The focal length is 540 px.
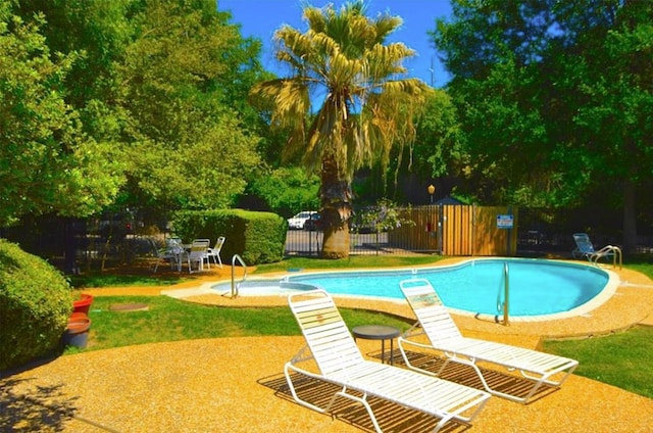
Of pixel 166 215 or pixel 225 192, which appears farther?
pixel 166 215

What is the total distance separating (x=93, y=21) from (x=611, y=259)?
1825cm

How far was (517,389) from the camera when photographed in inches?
231

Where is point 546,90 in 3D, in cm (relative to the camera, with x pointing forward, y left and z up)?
(2080, -853, 489)

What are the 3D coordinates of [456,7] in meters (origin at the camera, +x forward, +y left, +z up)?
(24.50, -5.94, 9.53)

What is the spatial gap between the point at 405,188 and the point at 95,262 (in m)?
34.7

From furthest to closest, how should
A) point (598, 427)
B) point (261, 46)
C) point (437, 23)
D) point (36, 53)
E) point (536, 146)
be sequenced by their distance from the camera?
1. point (261, 46)
2. point (437, 23)
3. point (536, 146)
4. point (36, 53)
5. point (598, 427)

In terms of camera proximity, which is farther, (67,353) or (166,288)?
(166,288)

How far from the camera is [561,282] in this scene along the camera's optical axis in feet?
54.3

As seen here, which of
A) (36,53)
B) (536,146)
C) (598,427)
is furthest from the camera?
(536,146)

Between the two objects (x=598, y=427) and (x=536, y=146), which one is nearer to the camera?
(x=598, y=427)

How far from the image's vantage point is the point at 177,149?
1448 cm

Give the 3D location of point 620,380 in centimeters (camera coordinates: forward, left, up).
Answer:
(622, -341, -190)

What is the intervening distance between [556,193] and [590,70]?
275 inches

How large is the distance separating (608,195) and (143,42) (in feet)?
67.2

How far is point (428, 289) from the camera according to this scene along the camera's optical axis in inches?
283

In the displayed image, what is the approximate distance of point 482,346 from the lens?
634cm

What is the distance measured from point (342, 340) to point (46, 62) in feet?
15.2

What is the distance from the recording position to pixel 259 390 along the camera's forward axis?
19.2 ft

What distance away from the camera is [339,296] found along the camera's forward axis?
1141 cm

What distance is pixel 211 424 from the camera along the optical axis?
16.2ft

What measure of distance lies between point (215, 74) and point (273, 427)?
14.2 m

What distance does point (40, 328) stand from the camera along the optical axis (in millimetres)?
6367
